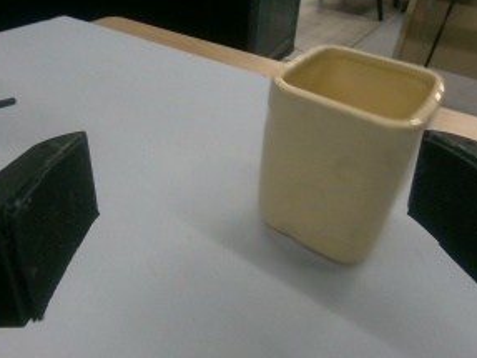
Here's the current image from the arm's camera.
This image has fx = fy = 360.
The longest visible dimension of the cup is 0.129 metres.
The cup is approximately 0.078 metres in width.
